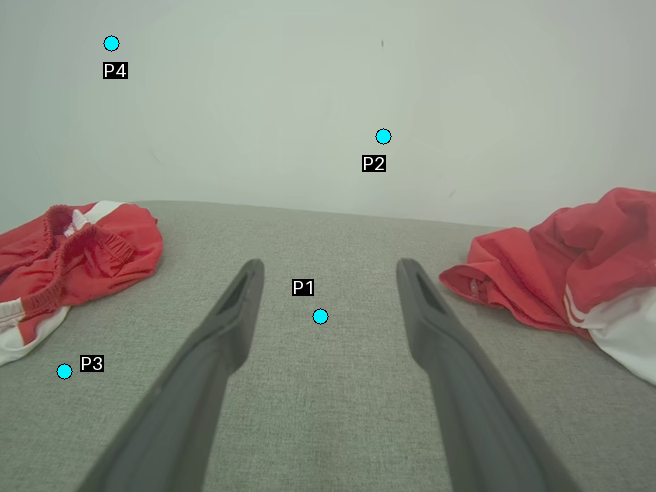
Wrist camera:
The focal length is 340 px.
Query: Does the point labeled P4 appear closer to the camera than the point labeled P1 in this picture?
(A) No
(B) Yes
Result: A
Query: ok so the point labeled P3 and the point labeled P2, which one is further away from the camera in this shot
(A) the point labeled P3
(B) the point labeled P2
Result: B
